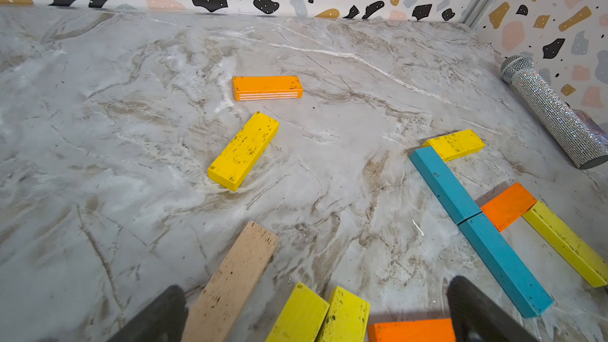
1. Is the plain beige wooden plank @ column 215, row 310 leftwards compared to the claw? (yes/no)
yes
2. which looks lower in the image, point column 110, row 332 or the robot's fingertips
point column 110, row 332
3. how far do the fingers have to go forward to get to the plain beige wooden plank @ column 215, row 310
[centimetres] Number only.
4.6
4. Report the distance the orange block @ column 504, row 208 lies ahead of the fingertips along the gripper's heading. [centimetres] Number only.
16.5
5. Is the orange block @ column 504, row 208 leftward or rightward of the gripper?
right
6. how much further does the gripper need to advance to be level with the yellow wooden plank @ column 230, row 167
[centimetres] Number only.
14.3
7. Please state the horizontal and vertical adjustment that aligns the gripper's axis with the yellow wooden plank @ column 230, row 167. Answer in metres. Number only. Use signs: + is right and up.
(-0.072, -0.030)
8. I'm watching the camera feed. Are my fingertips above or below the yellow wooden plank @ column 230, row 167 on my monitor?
below
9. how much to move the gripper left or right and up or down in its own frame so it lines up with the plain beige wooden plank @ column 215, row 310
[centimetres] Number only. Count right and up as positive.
(-6.2, -7.9)
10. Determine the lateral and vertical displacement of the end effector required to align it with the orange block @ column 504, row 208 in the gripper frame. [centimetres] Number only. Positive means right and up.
(22.4, -9.3)
